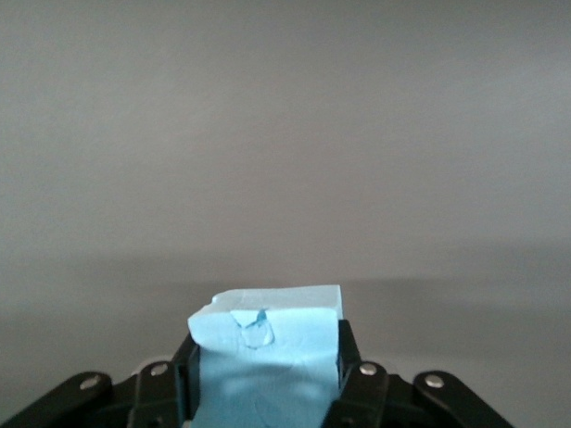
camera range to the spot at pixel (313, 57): 12 inches
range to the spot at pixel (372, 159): 12 inches
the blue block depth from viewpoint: 5 inches
